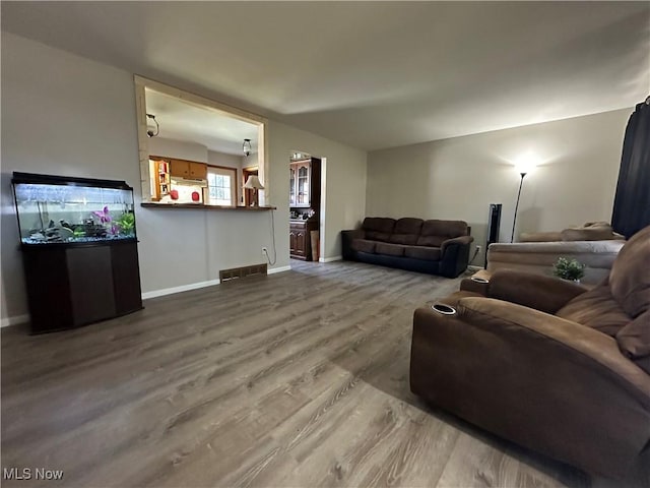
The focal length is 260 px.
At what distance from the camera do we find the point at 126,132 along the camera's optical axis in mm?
2844

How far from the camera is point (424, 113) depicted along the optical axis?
3.78 metres

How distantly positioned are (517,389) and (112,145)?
3884mm

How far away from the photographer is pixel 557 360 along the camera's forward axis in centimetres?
100

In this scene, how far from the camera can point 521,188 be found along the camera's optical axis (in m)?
4.42

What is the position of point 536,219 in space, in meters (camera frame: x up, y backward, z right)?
(0.42, -4.33, 3.54)

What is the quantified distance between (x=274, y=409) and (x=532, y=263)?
283cm

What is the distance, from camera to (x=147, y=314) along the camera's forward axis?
8.72 feet

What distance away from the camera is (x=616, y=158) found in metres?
3.65

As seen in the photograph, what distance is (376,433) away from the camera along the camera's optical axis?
4.24 feet

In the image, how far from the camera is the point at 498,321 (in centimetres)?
113

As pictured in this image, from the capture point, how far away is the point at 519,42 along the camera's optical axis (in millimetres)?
2182

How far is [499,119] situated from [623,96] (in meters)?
1.27

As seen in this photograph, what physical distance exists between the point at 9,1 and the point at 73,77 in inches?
28.2

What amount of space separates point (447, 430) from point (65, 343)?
2819mm

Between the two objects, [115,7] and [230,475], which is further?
[115,7]

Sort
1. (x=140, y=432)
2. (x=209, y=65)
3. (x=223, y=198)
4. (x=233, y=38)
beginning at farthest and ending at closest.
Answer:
1. (x=223, y=198)
2. (x=209, y=65)
3. (x=233, y=38)
4. (x=140, y=432)

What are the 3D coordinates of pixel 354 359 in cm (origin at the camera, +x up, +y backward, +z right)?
(-86, -193, 22)

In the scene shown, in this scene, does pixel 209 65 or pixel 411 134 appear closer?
pixel 209 65

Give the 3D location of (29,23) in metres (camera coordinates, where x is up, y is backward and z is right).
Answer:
(1.76, -2.07, -2.36)

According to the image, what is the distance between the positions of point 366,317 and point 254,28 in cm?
275

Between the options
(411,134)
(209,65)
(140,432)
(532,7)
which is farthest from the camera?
(411,134)

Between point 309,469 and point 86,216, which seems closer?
point 309,469
